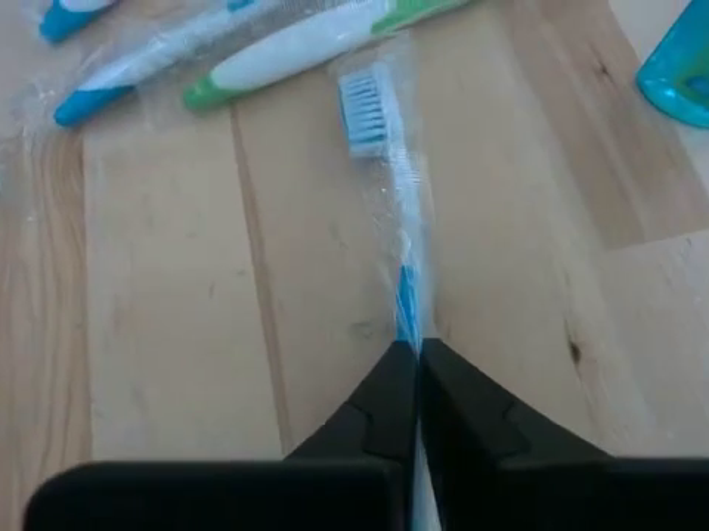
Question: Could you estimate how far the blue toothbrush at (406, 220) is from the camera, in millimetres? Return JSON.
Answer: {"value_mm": 133}

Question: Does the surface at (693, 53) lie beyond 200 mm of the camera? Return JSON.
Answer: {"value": false}

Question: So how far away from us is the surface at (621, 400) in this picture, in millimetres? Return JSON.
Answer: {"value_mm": 116}

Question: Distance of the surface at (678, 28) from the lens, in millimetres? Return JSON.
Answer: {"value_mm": 131}

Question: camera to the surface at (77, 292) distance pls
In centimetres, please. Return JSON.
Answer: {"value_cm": 12.7}

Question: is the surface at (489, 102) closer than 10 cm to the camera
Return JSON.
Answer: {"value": false}

